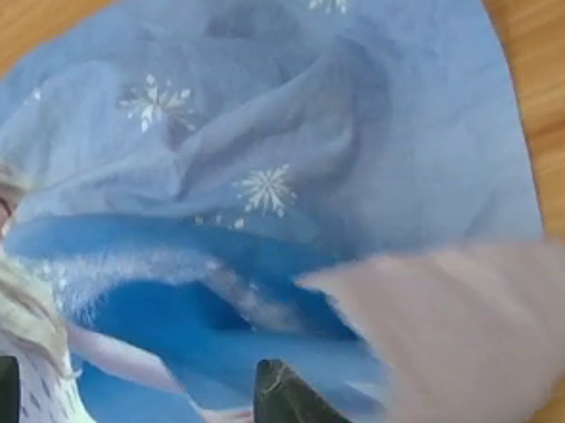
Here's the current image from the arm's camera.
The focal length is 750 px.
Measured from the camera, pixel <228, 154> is 0.379 metres away.
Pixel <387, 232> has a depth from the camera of 0.409 metres.
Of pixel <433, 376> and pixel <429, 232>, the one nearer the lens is pixel <433, 376>.
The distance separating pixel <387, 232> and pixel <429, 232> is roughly 0.021 metres.
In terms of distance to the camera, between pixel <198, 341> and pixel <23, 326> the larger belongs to pixel <23, 326>.
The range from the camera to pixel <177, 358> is 0.323 metres.
